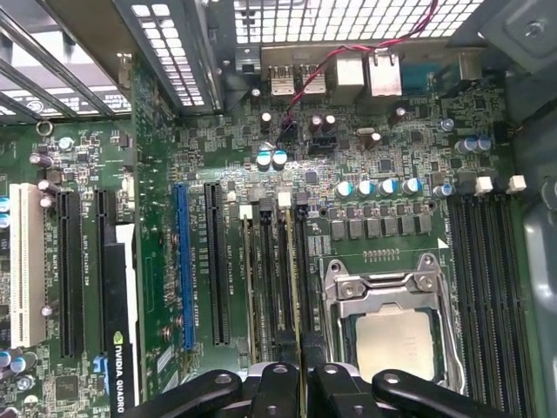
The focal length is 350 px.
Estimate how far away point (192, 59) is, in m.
0.146
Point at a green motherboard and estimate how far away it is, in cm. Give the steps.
Pixel: (391, 174)
Endpoints: (44, 241), (522, 240)
Apparent span = sqrt((522 - 44)^2 + (241 - 240)^2) = 478 px
Real span: about 28.1 cm
Depth = focal length * real span / apparent span = 350 * 28.1 / 478 = 20.6 cm
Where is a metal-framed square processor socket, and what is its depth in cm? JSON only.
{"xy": [391, 336], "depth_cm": 19.2}
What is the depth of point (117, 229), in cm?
13.6
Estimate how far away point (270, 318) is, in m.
0.194
